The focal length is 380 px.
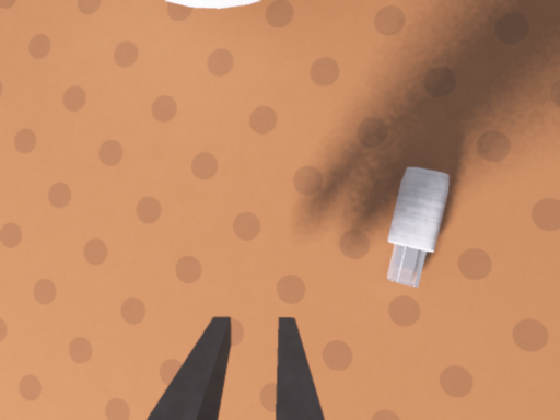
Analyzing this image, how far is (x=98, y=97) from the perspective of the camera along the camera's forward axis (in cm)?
18.7

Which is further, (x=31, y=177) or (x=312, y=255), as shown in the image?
(x=31, y=177)

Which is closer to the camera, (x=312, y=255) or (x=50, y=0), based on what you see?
(x=312, y=255)

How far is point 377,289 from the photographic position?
162 millimetres

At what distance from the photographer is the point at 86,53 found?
189mm

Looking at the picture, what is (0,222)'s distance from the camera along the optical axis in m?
0.20

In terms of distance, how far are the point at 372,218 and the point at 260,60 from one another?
8.8 centimetres

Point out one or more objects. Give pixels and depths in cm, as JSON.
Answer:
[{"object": "plug", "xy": [416, 222], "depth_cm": 14.8}]

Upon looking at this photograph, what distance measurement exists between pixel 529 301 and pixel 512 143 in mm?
64

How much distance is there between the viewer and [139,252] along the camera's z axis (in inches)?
7.15

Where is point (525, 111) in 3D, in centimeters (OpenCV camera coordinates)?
(10.0, -4.0, 15.4)

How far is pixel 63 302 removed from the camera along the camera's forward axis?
0.617 feet

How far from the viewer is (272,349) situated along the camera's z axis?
0.17 meters

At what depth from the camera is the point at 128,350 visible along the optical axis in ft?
0.59

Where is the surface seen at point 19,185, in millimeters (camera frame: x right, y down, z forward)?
(-134, -13, 194)

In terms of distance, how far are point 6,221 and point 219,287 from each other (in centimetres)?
11.9

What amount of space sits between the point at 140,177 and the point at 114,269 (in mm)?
46
